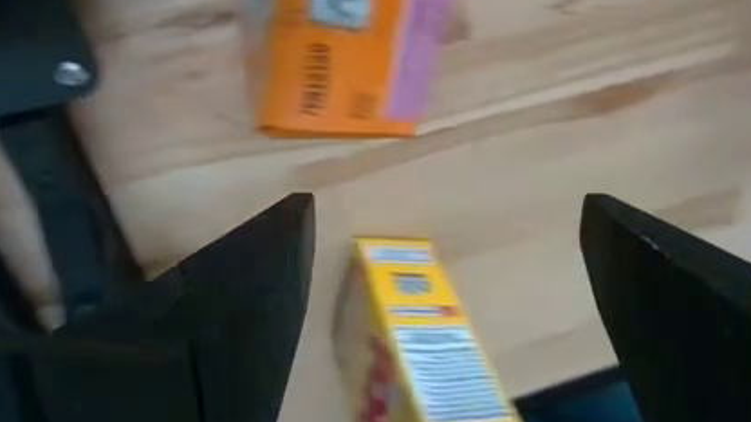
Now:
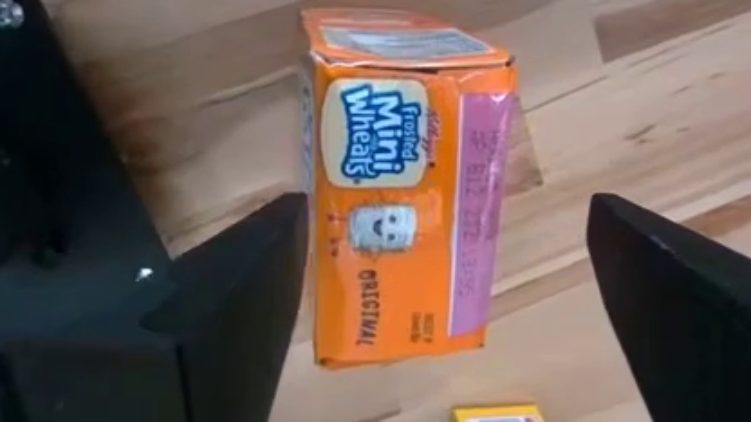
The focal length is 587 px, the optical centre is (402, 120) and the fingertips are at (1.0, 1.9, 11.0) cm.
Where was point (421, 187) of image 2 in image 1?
out of view
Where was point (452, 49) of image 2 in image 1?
out of view
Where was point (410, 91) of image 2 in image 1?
out of view
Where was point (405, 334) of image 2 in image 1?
[346, 110]
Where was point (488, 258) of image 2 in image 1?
[430, 53]
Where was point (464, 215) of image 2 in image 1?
[415, 7]
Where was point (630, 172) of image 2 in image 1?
[547, 39]
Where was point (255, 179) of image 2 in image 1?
out of view
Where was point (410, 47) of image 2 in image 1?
out of view
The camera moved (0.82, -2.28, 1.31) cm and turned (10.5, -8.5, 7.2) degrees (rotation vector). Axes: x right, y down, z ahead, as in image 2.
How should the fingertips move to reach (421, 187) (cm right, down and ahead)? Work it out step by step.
Same point in image 1: out of view, so can't triangulate
Estimated depth ≈ 12.0 cm
Right of the camera = (x - centre x) · depth / focal length = (421 - 402) · 12.0 / 587 = 0.4 cm
Down from the camera = (y - centre y) · depth / focal length = (187 - 120) · 12.0 / 587 = 1.4 cm
Offset = (right, down, depth) - fingertips = (0.4, 1.4, 12.0) - (1.0, 1.9, 11.0) = (-0.6, -0.5, 1.0) cm
Between the fingers? maybe
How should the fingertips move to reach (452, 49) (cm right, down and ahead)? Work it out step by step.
Same point in image 1: out of view, so can't triangulate
Estimated depth ≈ 12.8 cm
Right of the camera = (x - centre x) · depth / focal length = (452 - 402) · 12.8 / 587 = 1.1 cm
Down from the camera = (y - centre y) · depth / focal length = (49 - 120) · 12.8 / 587 = -1.5 cm
Offset = (right, down, depth) - fingertips = (1.1, -1.5, 12.8) - (1.0, 1.9, 11.0) = (0.1, -3.4, 1.8) cm
Between the fingers? no
